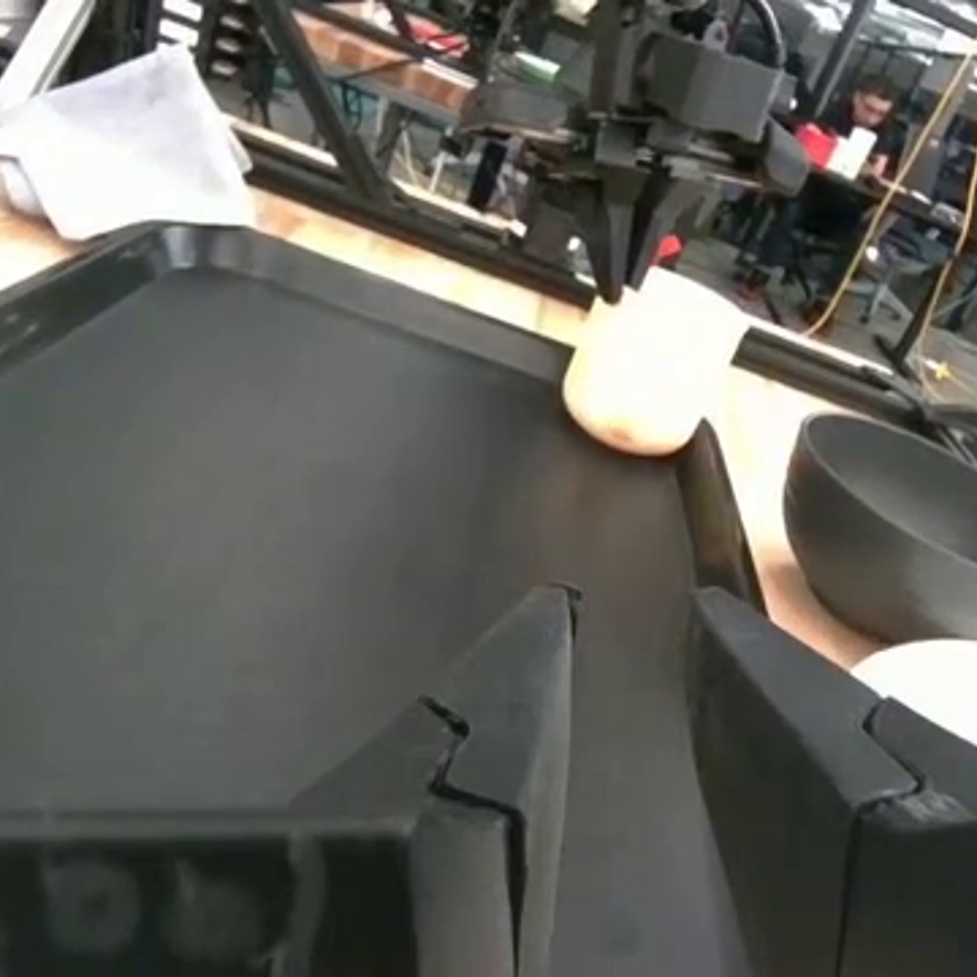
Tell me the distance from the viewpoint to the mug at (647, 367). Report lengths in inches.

19.4 inches

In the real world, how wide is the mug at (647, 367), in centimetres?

9.1 centimetres

